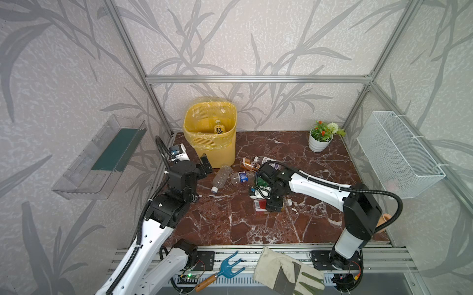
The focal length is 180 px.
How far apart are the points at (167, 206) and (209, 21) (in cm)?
76.4
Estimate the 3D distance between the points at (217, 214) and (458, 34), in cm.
112.4
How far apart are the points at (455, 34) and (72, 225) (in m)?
1.405
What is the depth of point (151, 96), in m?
1.015
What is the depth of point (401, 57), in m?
0.806
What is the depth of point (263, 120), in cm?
121.4
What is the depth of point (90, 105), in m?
0.652
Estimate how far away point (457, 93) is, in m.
0.592
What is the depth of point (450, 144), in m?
0.611
